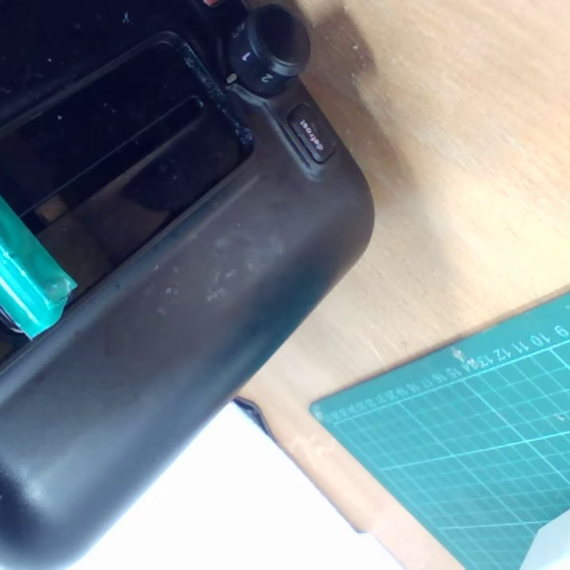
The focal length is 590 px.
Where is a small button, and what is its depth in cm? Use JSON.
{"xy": [309, 127], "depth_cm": 22.2}
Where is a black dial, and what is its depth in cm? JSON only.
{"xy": [271, 48], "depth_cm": 19.7}
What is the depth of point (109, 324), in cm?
17.9
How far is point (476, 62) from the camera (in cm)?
19.6
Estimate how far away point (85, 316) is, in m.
0.176
